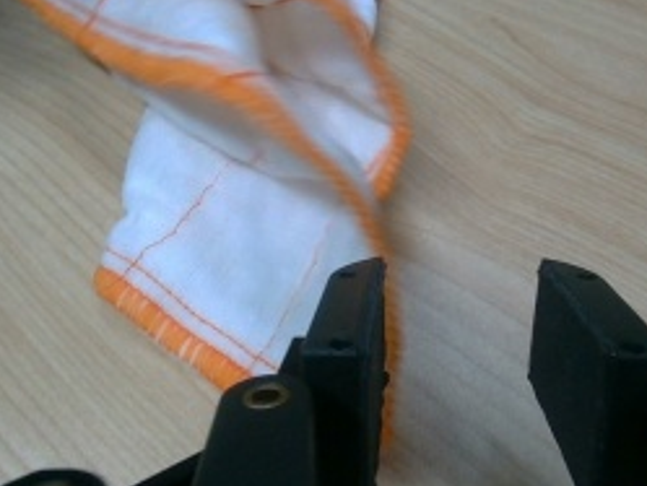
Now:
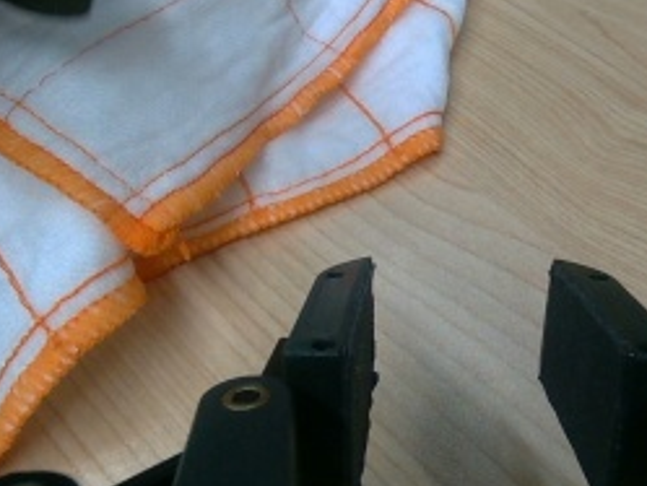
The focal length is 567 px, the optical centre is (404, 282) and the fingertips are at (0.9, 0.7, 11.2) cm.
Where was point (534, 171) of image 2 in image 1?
[443, 168]
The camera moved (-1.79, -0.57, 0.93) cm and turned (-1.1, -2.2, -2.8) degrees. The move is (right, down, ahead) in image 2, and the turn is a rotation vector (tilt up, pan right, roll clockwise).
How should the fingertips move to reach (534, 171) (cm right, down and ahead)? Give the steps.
In image 1: (443, 168)
Lens distortion: small
With the camera's turn undone = (443, 168) rotated by (1.1, 2.2, 2.8) degrees = (471, 159)
Parallax in x = 471 − 534 = -63 px
Pixels from centre = 471 − 404 = 67 px
Depth = (focal length × move right − pixels from centre × move ahead) / parallax = (567 × (-1.79) − 67 × 0.93) / (-63) = (-1014.93 − 62.31) / (-63) = -1077.24 / (-63) = 17.1 cm
Right of the camera = (x − centre x) × depth / focal length = (534 − 404) × 17.1 / 567 = 3.9 cm
Down from the camera = (y − centre y) × depth / focal length = (171 − 282) × 17.1 / 567 = -3.3 cm
From the fingertips = (right, down, depth) − fingertips = (3.9, -3.3, 17.1) − (0.9, 0.7, 11.2) = (3.0, -4.0, 5.9) cm
Is that point where the fingertips would close? no
